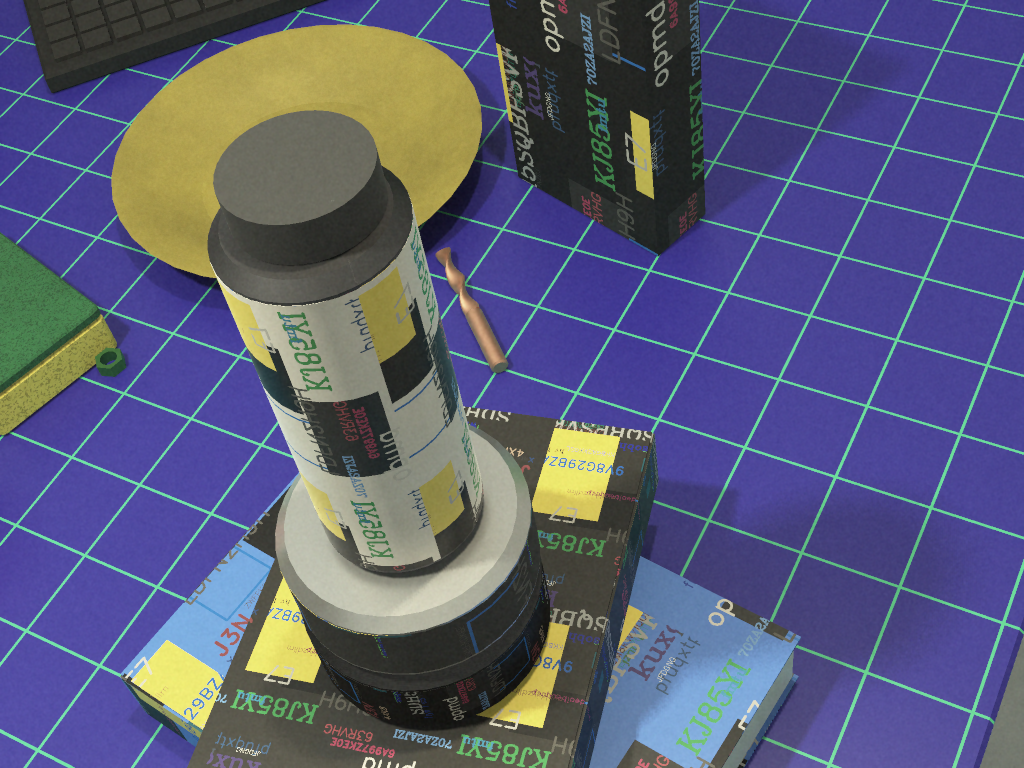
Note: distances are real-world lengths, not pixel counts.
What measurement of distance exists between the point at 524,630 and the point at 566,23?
29.1cm

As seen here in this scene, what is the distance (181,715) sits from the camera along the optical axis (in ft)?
1.757

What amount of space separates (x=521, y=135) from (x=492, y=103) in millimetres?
79

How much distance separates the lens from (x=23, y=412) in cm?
67.9

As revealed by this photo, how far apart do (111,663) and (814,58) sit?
0.487 metres

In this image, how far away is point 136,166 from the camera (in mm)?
762

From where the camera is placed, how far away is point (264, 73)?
808 millimetres

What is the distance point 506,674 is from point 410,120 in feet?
1.294

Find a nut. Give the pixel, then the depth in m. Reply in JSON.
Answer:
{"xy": [109, 357], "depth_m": 0.700}

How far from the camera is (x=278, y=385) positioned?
37.1 cm

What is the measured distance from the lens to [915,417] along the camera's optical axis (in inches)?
24.33

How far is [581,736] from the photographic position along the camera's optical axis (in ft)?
1.572

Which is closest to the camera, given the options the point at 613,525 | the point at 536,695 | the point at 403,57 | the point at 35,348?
the point at 536,695

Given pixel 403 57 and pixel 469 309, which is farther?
pixel 403 57

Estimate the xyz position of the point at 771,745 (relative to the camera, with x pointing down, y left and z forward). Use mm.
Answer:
(137, -99, 532)

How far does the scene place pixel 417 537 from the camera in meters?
0.423

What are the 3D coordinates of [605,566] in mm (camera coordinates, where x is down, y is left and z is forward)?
(67, -34, 514)

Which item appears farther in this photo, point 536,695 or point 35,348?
point 35,348

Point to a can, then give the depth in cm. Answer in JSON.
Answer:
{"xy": [362, 388], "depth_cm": 36.7}
